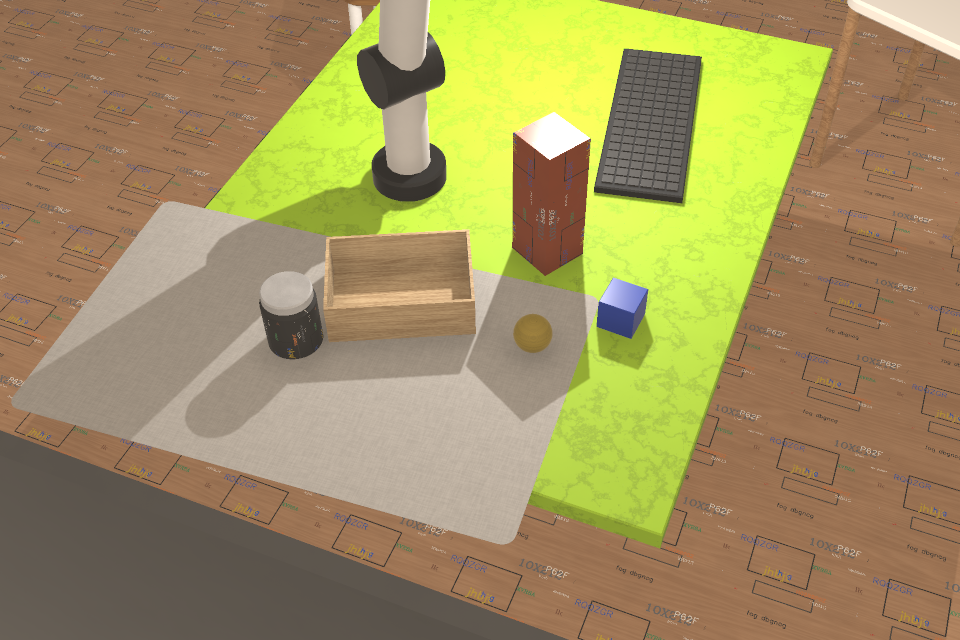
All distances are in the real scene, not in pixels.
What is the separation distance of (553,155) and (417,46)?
0.24 m

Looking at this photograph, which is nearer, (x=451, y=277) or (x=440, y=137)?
(x=451, y=277)

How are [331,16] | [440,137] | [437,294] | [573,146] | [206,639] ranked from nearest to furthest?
[206,639], [573,146], [437,294], [440,137], [331,16]

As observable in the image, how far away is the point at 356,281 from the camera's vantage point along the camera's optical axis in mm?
1554

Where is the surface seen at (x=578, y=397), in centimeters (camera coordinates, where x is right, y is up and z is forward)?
(12.3, -9.7, 141.6)

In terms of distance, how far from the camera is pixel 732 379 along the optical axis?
90.10 inches

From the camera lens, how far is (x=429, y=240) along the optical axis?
1.54 meters

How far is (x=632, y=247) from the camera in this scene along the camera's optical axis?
1.59 metres

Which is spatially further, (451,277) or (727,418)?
(727,418)

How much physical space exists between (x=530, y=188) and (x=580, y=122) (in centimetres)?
35.2

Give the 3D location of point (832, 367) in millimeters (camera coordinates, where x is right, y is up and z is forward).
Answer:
(717, -97, 2306)

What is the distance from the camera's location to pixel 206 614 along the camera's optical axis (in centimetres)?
95.5

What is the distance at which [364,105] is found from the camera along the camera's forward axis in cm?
182.5

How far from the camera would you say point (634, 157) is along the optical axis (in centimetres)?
170.0

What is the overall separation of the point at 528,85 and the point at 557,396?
64.9cm

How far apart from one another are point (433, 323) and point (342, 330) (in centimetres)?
11.8

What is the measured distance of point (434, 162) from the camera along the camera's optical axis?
5.486ft
